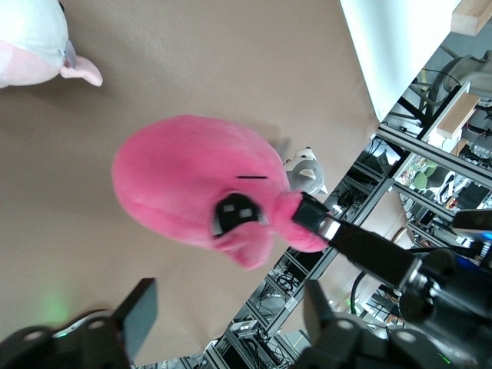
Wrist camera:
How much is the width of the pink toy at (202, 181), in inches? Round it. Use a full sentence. The pink toy at (202, 181) measures 8 inches across.
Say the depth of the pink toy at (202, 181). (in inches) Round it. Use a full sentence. Looking through the camera, the pink toy at (202, 181) is about 12 inches away.
